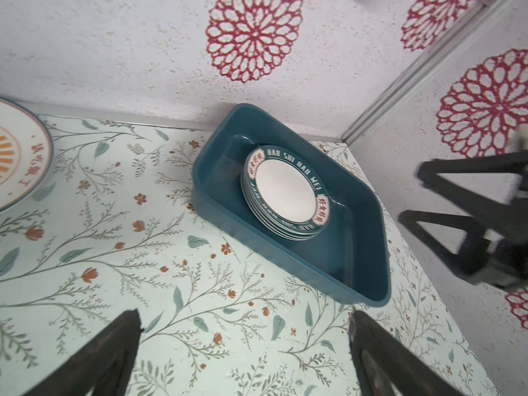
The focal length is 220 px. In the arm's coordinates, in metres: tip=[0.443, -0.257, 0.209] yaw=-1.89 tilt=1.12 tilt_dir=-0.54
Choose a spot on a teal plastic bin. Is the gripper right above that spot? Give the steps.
Teal plastic bin: pixel (349, 247)
Spot straight below the gripper: (165, 349)
Gap right in the image ≈ 0.329 m
Gap up in the image ≈ 0.165 m
Image right, in the arm's axes = (cos(yaw), sin(yaw)) = (cos(-1.89), sin(-1.89)) = (-0.314, -0.949)
Image up, in the arm's axes = (-sin(yaw), cos(yaw)) = (0.949, -0.314)
Move = gap right · image right + gap up · image up = 0.329 · (-0.314, -0.949) + 0.165 · (0.949, -0.314) = (0.053, -0.364) m
Goal = tip + move = (0.443, -0.257) + (0.053, -0.364) = (0.496, -0.621) m
Length of the move = √(0.053² + (-0.364)²) = 0.368 m
Lined up (within 0.02 m)? 0.368 ≥ 0.02, so no
